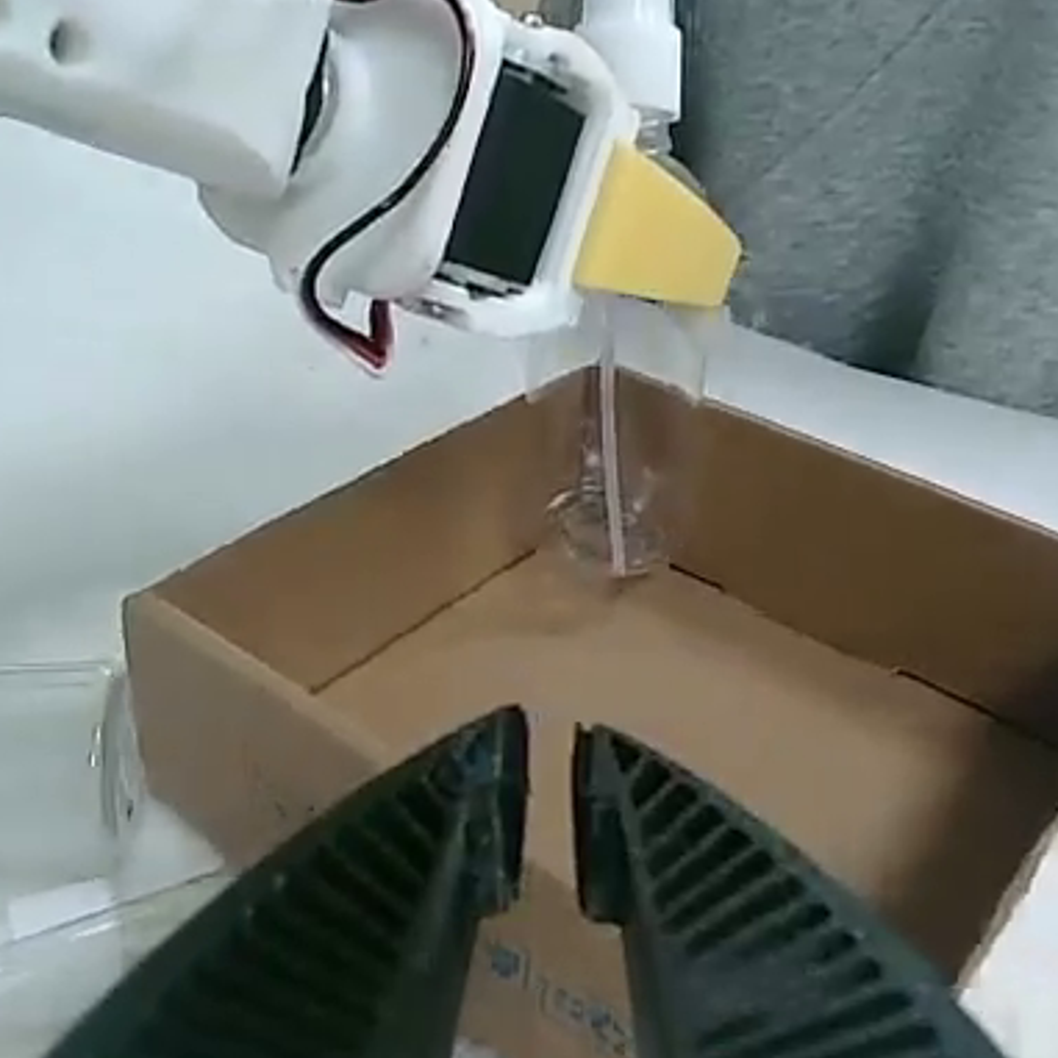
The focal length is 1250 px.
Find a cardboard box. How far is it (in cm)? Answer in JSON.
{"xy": [892, 665], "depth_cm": 31.5}
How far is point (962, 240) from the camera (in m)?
0.42
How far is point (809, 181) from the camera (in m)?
0.45
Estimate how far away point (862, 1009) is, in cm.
9.2
